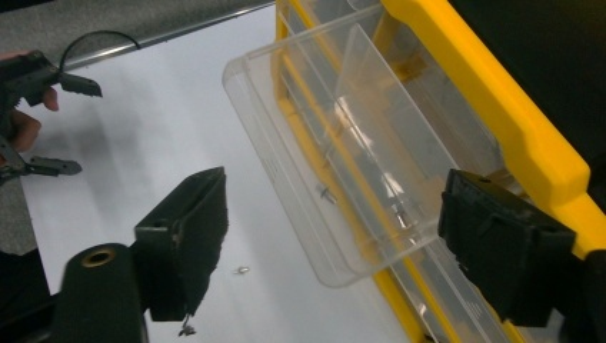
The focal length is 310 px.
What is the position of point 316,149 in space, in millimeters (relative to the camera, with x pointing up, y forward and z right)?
(30, 430, 19)

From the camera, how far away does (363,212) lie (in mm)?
331

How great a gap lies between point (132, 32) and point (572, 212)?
147.6cm

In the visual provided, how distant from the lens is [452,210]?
0.094 meters

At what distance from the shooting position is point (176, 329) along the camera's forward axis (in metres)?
0.372

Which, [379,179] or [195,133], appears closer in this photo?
[379,179]

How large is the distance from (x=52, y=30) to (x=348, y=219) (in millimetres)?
1444

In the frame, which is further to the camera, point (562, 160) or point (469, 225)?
point (562, 160)

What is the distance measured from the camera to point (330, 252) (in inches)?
5.09

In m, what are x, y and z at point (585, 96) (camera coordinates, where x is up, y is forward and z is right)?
(0.033, 0.136, 0.125)

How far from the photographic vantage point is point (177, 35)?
1.714 feet

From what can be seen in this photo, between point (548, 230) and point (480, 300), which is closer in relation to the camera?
point (548, 230)

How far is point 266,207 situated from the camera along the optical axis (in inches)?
16.82

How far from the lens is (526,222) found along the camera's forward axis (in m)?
0.067

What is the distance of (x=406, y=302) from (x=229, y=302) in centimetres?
21.6

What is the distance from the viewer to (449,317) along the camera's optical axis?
0.275 m

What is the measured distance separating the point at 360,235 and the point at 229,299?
0.603ft

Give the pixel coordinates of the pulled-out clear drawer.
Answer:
[343, 163]
